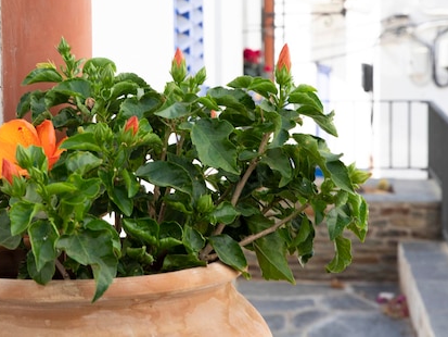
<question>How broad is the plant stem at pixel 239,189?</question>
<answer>Approx. 0.01 m</answer>
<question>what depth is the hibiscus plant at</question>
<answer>Approx. 2.10 m</answer>
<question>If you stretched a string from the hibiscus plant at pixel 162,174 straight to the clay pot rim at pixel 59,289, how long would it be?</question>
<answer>Approx. 0.21 m</answer>
